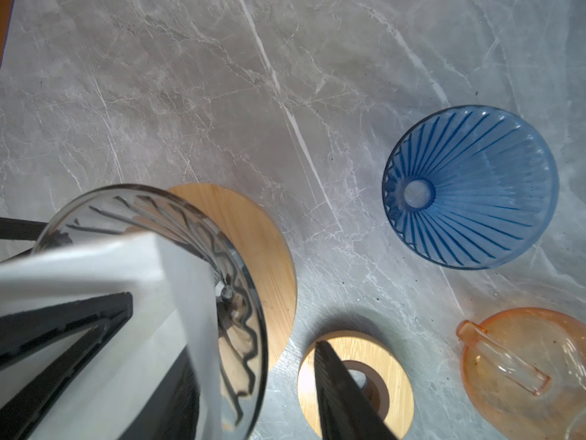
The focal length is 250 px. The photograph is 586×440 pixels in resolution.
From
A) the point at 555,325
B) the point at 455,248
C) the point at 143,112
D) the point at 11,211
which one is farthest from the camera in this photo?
the point at 11,211

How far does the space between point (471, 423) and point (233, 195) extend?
11.43 inches

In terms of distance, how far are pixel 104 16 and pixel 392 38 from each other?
332mm

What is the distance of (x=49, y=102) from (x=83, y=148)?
0.08m

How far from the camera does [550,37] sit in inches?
9.11

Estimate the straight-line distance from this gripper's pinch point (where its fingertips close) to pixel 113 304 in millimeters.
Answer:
70

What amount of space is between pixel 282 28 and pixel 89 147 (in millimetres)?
265

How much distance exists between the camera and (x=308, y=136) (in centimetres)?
25.3

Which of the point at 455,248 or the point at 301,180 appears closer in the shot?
the point at 455,248

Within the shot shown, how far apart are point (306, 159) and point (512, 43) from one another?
0.20 meters

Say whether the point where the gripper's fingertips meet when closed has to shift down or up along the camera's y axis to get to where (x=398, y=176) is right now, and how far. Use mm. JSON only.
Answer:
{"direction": "up", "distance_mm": 80}

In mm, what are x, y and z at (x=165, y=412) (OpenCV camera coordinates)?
(-33, 46, 61)

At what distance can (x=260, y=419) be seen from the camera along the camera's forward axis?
271mm

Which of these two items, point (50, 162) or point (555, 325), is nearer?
point (555, 325)

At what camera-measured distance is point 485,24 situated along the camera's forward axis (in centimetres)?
23.5

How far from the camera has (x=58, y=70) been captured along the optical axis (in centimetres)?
27.8

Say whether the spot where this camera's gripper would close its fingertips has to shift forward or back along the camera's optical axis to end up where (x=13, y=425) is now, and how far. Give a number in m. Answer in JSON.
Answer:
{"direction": "back", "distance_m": 0.019}

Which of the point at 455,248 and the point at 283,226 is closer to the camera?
the point at 455,248

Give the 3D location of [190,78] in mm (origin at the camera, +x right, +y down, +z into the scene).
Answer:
(-116, -149, 261)

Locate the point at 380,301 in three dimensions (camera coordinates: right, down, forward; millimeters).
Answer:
(82, 73, 253)

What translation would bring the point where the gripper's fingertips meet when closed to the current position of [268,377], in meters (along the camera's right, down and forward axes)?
(-0.015, 0.110, 0.173)

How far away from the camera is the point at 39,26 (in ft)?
0.91

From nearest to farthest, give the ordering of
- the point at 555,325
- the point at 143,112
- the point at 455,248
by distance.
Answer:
the point at 455,248
the point at 555,325
the point at 143,112

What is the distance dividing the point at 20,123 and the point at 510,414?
2.052ft

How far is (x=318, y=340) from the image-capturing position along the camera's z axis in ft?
0.81

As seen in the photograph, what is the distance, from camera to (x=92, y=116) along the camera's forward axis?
27.5 cm

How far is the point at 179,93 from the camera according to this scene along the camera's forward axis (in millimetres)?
263
